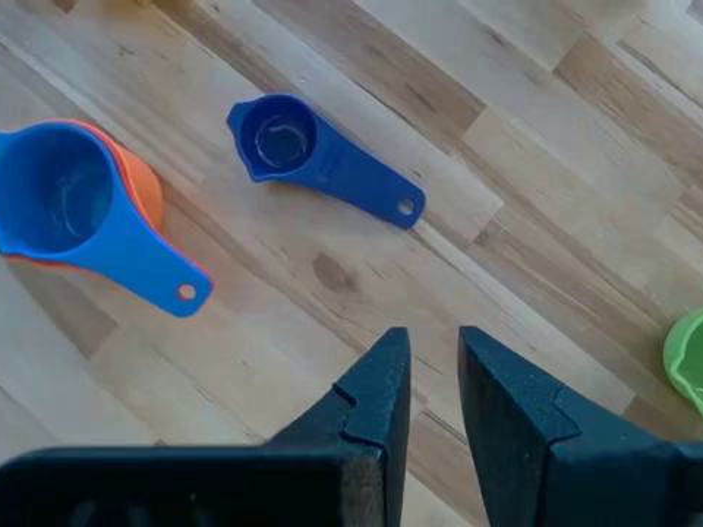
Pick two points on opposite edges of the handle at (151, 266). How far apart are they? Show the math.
Actual size ≈ 6.8 cm
Edge pixels: (98, 230), (203, 302)
Size in the image = sqrt((203 - 98)^2 + (302 - 230)^2) = 127 px
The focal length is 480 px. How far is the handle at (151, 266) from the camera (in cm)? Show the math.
Depth = focal length * actual size / size in the image = 480 * 6.8 / 127 = 25.7 cm
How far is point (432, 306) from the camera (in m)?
0.311
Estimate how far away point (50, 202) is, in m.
0.289
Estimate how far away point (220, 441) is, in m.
0.309
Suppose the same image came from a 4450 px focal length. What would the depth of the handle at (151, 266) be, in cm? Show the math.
Depth = focal length * actual size / size in the image = 4450 * 6.8 / 127 = 238.3 cm
